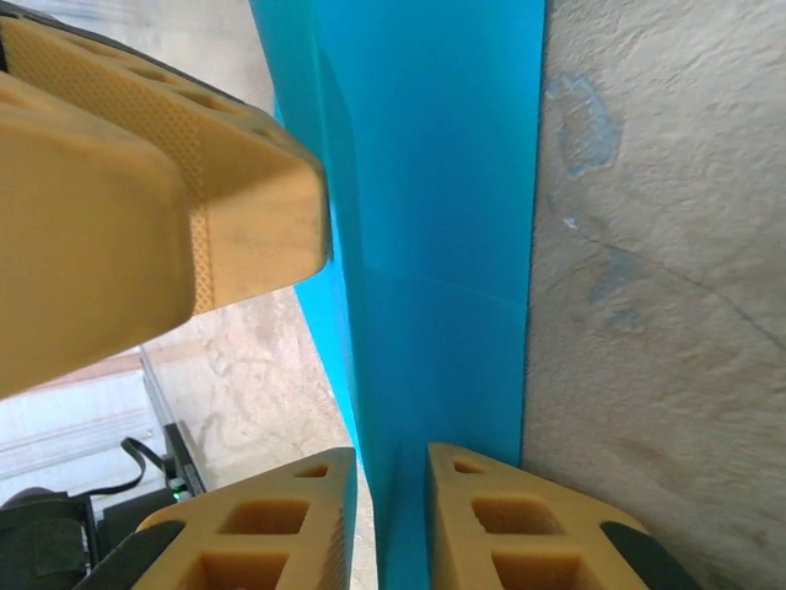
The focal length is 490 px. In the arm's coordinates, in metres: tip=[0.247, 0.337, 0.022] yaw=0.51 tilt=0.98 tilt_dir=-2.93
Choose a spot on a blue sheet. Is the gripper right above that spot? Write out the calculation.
Blue sheet: pixel (413, 95)
Going straight down, the gripper lands at: (417, 457)
Offset right in the picture ≈ -0.003 m
Offset up in the picture ≈ 0.068 m
Picture right, in the arm's axes = (cos(yaw), sin(yaw)) = (cos(0.51), sin(0.51)) = (0.873, 0.488)
Picture up, in the arm's axes = (-sin(yaw), cos(yaw)) = (-0.488, 0.873)
Move = offset right · picture right + offset up · picture up = -0.003 · (0.873, 0.488) + 0.068 · (-0.488, 0.873) = (-0.036, 0.058) m
Goal = tip + move = (0.247, 0.337) + (-0.036, 0.058) = (0.211, 0.395) m
Length of the move = √((-0.036)² + 0.058²) = 0.068 m
Lined up (within 0.02 m)? 0.068 ≥ 0.02, so no
